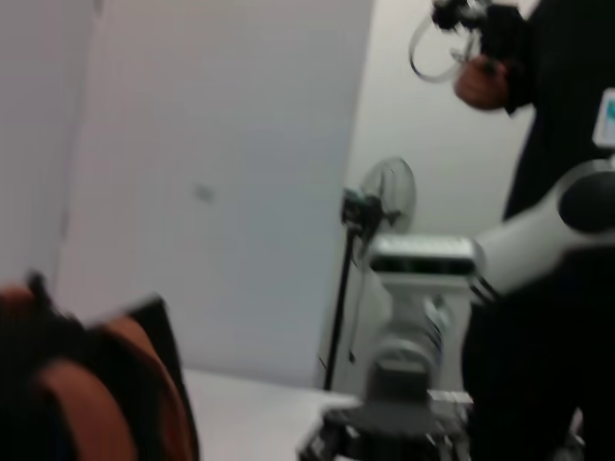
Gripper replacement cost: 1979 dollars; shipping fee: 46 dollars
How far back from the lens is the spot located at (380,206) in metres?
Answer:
2.8 m
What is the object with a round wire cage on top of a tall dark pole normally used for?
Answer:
It is used to blow air around and keep people cool.
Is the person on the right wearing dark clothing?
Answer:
Yes, the person is wearing dark clothing.
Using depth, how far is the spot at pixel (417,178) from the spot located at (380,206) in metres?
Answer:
0.2 m
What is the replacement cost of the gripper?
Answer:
1979 dollars
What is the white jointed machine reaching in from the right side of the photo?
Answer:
A robot arm
